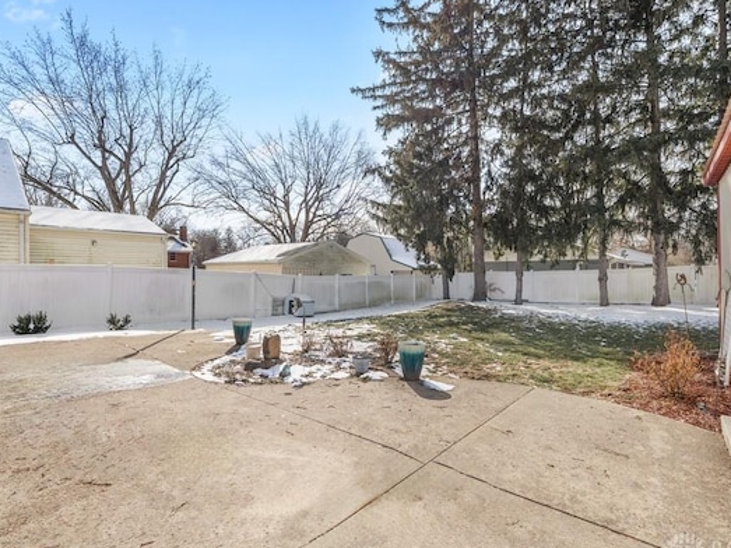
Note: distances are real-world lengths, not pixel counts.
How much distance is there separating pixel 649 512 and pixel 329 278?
13.3m

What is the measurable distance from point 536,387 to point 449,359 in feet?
5.80

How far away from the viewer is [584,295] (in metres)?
16.8

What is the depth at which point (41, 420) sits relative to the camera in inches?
148

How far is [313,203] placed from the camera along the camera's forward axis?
29.4 meters

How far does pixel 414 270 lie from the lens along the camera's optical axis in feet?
80.8

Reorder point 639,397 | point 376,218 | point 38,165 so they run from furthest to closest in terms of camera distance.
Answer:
1. point 38,165
2. point 376,218
3. point 639,397

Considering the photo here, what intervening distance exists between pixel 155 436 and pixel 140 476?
2.23ft

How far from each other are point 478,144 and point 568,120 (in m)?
3.25

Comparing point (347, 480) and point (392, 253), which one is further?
point (392, 253)

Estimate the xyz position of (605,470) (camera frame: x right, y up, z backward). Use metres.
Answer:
(1.73, -1.41, -2.82)

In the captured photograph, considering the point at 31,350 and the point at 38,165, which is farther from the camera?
the point at 38,165

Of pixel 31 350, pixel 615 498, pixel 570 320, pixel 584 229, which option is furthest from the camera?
pixel 584 229

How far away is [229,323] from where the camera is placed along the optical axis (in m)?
11.5

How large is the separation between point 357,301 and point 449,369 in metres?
10.6

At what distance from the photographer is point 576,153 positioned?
13.4m

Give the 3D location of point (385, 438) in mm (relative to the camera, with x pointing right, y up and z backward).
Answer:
(172, -1400, -3376)

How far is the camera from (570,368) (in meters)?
5.95

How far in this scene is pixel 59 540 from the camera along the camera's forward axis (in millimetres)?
2072

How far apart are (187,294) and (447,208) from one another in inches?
401

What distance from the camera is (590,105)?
534 inches

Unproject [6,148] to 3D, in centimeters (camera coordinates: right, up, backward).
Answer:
(-1188, 414, -1329)

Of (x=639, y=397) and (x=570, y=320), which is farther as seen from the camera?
(x=570, y=320)
